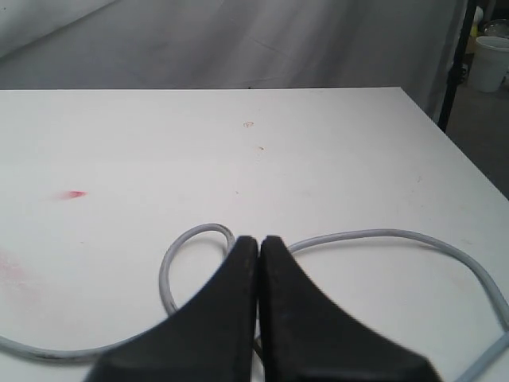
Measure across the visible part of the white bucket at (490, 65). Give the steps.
True span ≈ 34.9 cm
Edges: (484, 92), (496, 36)
Span in pixels = √((496 - 484)² + (92 - 36)²) = 57 px
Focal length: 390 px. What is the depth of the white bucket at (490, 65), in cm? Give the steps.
Distance from the camera = focal length · true span / span in pixels = 390 · 34.9 / 57 = 238.8 cm
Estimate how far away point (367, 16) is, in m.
0.89
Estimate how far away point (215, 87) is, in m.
0.97
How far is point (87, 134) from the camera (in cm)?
53.0
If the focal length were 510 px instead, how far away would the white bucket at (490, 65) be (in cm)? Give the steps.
Distance from the camera = focal length · true span / span in pixels = 510 · 34.9 / 57 = 312.3 cm
